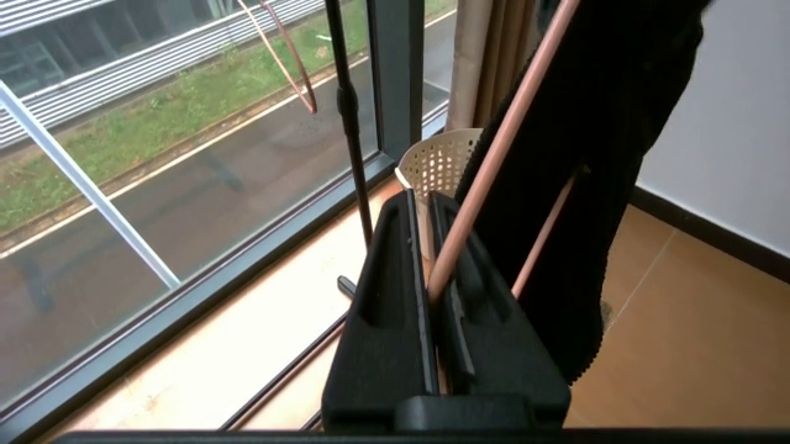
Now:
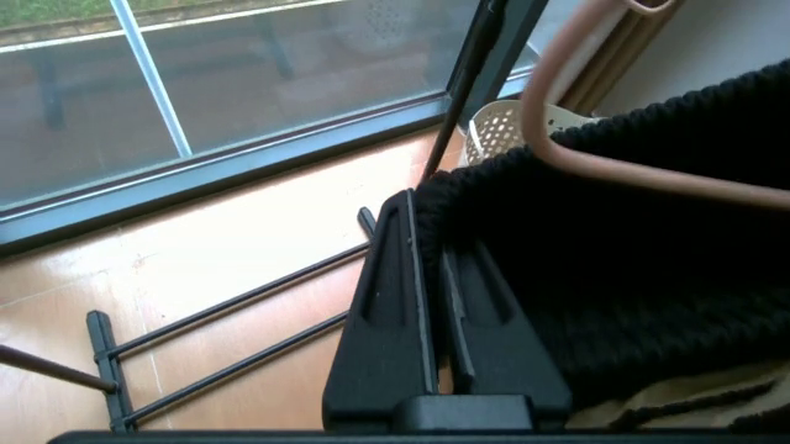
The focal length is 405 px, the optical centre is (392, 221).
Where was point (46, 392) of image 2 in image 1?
out of view
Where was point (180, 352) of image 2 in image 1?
out of view
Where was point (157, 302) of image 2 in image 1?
hidden
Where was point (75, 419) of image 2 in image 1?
out of view
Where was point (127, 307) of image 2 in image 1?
out of view
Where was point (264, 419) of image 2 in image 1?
out of view
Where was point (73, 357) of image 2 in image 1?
out of view
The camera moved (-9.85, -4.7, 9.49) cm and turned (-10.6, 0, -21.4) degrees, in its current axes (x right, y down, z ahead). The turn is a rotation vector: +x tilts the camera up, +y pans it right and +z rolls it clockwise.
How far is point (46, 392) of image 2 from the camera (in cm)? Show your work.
In image 1: out of view, so can't triangulate
Estimated depth ~ 92.5 cm
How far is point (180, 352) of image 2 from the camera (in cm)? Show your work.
In image 1: out of view, so can't triangulate
Estimated depth ~ 100.5 cm
